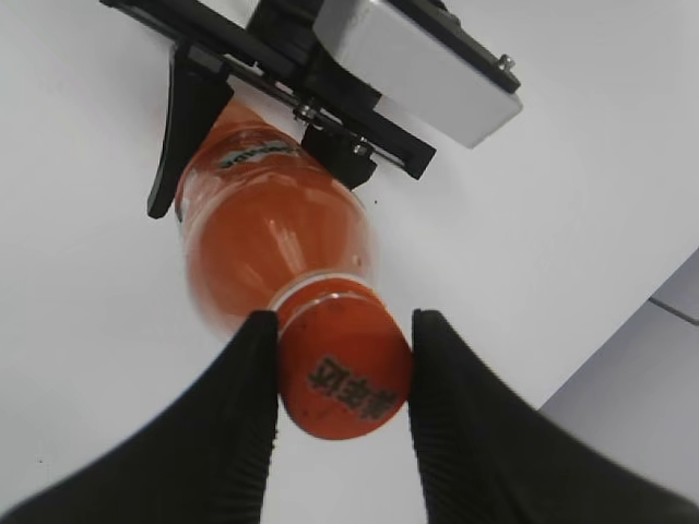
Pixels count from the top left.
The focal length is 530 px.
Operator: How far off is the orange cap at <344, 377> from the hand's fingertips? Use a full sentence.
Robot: The orange cap at <344, 377> sits 0.6 inches from the gripper's fingertips.
